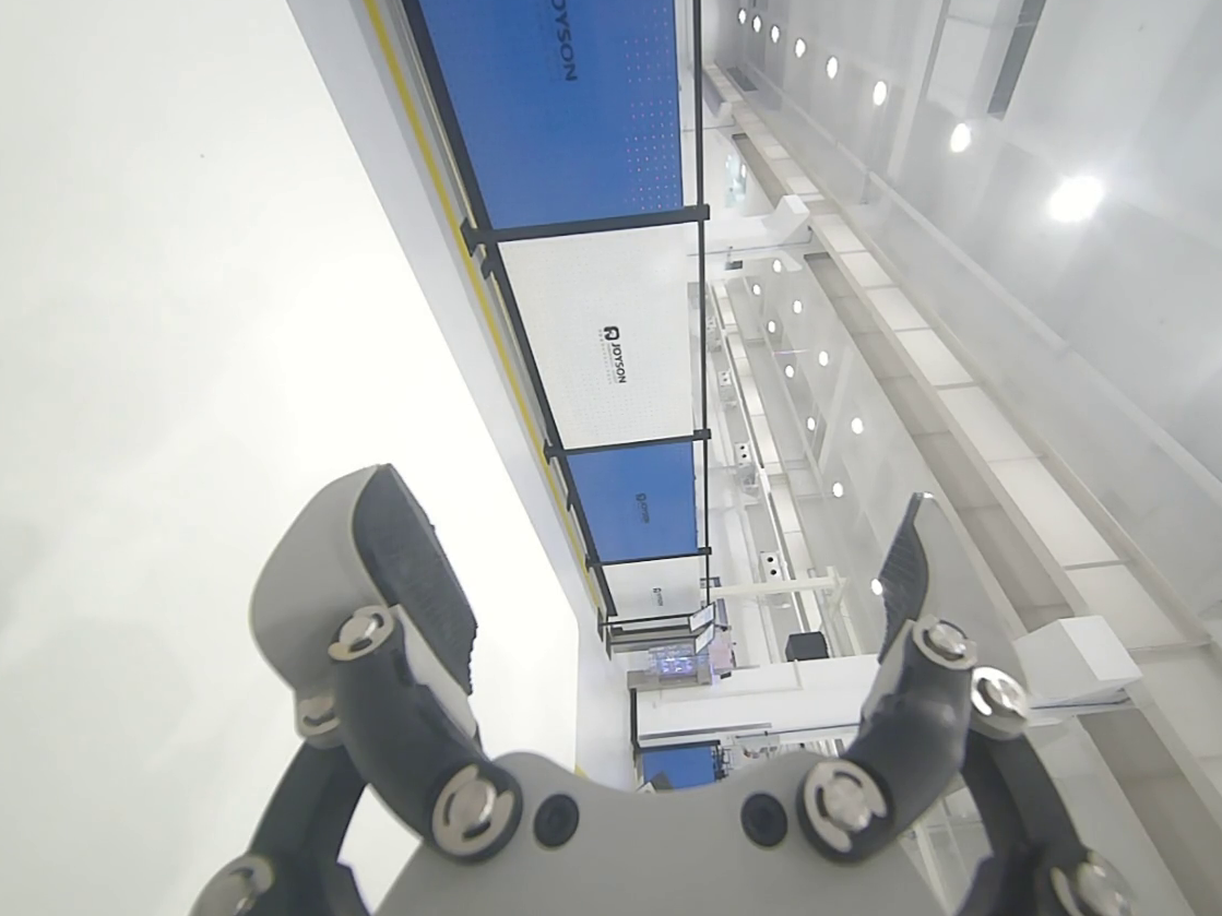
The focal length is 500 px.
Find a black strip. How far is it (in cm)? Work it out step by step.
Position in the image: (685, 215)
Edge pixels: (476, 239), (709, 212)
Size in the image = √((709 − 476)² + (239 − 212)²) = 235 px
Actual size ≈ 100.3 cm
Distance from the camera = focal length × actual size / size in the image = 500 × 100.3 / 235 = 213.4 cm
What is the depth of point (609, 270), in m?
2.178
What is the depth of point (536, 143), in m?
2.000
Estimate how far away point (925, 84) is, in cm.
390.7
